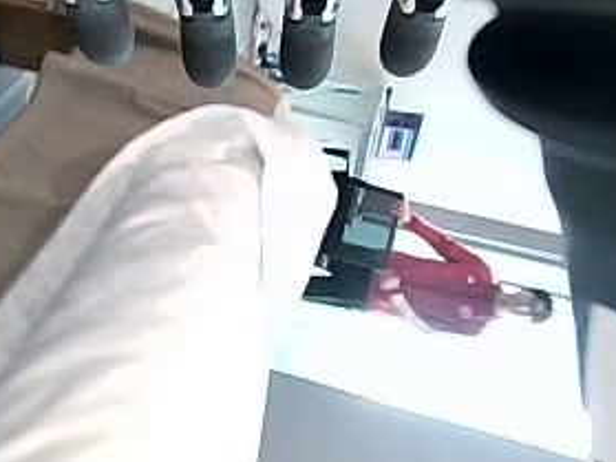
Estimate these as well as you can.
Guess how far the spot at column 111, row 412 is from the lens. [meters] 0.560 metres
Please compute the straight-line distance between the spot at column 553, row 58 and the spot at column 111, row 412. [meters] 0.545 metres
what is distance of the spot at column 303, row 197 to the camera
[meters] 0.898 metres
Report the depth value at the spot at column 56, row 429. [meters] 0.528 metres
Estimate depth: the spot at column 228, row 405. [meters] 0.690 metres
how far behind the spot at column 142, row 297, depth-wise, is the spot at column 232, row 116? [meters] 0.198 metres
